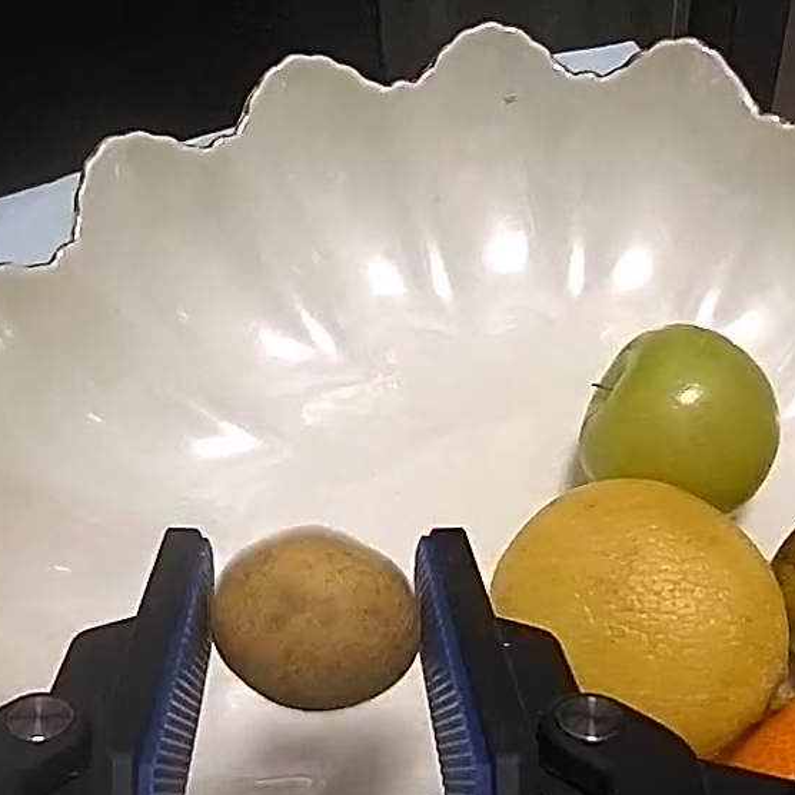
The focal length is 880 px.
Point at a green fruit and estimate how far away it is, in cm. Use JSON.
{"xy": [684, 408], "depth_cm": 17.5}
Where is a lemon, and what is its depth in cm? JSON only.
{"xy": [661, 601], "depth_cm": 13.7}
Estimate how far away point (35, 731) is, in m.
0.073
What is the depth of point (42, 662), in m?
0.168
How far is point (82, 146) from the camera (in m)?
0.692
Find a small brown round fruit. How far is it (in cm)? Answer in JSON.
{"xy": [310, 614], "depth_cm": 10.2}
